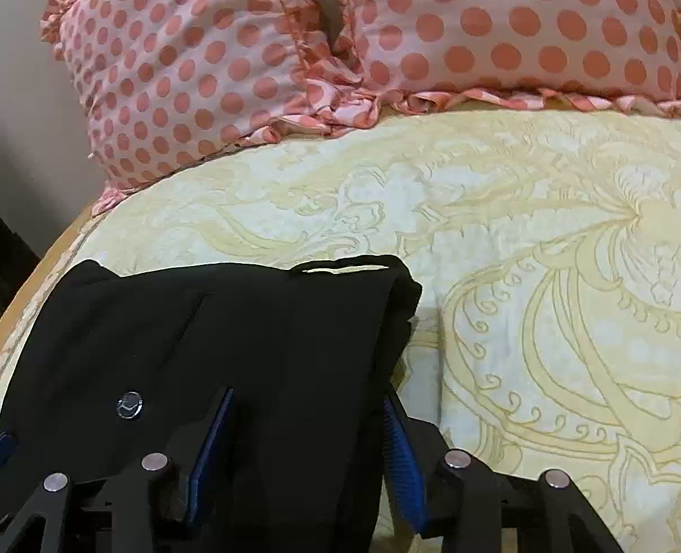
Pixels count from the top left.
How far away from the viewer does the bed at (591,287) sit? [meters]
0.126 meters.
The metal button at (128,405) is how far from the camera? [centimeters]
13.1 centimeters.
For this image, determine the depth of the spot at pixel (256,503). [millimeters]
86 millimeters.
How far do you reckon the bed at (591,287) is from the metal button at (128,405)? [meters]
0.214 meters.
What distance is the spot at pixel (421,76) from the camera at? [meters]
0.288 meters.
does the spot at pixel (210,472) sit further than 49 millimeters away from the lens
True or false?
True.
